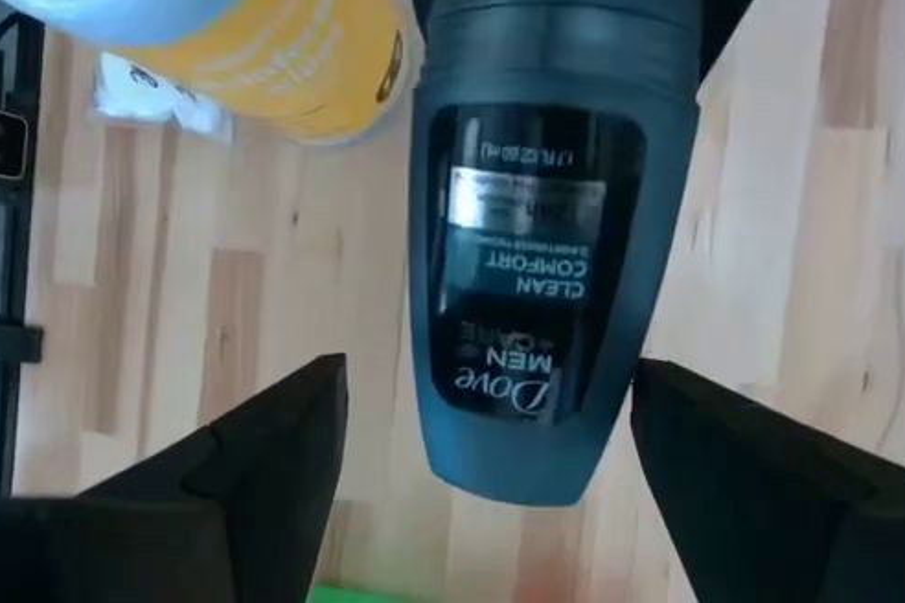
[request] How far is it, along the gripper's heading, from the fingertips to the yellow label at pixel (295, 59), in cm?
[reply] 16.0
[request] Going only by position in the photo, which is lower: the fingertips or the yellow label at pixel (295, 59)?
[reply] the fingertips
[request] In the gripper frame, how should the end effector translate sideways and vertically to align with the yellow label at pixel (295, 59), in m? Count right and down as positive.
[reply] [-0.066, -0.052]
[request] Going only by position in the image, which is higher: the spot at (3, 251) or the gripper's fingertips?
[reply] the spot at (3, 251)
